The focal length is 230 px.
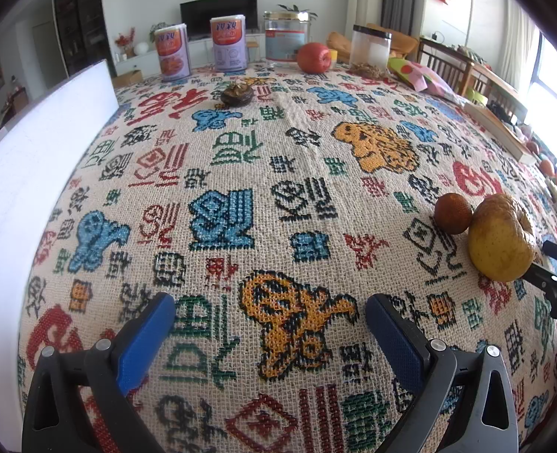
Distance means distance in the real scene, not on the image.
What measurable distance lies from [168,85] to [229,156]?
11.59 inches

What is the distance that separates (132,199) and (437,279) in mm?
225

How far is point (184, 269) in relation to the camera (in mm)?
120

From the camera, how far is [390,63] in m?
0.388

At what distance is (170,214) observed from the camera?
0.144 meters

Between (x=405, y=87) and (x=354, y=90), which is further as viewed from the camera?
(x=405, y=87)

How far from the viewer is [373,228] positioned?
5.54 inches

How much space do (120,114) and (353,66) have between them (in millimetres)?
453

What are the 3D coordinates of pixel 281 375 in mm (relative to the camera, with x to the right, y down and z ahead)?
(2, 68, 89)

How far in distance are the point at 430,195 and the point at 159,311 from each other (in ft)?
0.686

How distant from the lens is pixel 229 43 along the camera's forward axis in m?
0.307

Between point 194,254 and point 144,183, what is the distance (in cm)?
8.8

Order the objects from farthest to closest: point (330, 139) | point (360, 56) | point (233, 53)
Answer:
1. point (360, 56)
2. point (233, 53)
3. point (330, 139)

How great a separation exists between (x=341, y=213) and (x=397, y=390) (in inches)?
4.41

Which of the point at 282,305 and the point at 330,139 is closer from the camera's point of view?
the point at 282,305

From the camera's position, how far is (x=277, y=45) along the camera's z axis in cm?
33.6

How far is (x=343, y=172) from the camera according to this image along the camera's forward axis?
0.574ft

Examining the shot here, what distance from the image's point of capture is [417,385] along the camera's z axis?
53mm

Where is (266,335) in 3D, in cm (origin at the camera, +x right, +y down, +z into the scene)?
(-0.5, 5.2, 10.1)

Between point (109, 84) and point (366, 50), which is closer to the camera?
point (109, 84)

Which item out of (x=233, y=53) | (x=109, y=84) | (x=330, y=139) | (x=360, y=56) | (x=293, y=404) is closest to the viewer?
(x=293, y=404)

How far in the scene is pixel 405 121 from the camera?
0.824 feet

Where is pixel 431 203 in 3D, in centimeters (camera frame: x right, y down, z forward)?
(12.6, -1.9, 15.8)
